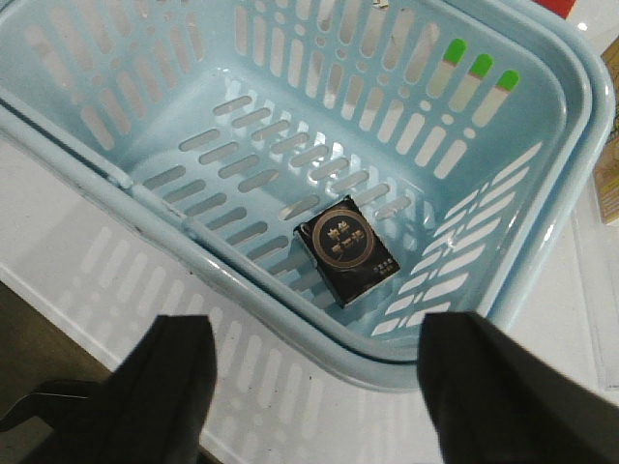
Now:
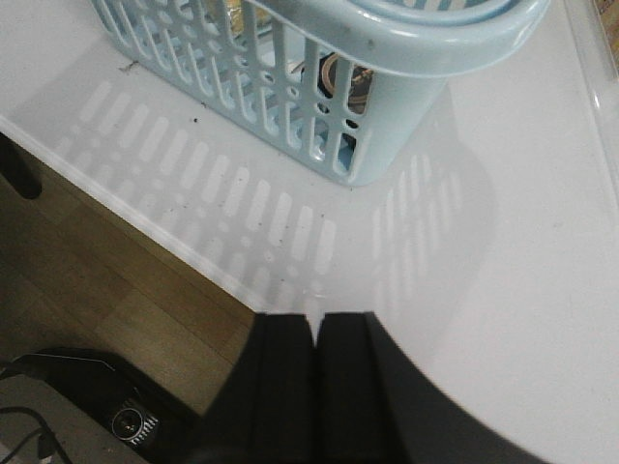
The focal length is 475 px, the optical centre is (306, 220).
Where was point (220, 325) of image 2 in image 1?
hidden
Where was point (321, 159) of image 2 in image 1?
hidden
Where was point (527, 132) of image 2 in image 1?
hidden
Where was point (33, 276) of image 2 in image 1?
hidden
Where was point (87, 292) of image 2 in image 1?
hidden
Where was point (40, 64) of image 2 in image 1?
[42, 209]
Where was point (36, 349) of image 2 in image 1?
[39, 379]
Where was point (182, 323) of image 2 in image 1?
hidden
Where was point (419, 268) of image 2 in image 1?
[400, 431]
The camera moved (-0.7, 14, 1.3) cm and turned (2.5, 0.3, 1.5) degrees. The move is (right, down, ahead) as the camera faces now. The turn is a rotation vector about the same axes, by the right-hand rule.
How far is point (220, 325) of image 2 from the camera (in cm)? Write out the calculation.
Match in image 1: hidden, so can't triangulate
Depth ~ 110.7 cm
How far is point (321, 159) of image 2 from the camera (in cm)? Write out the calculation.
Match in image 1: hidden, so can't triangulate
Depth ~ 34.3 cm
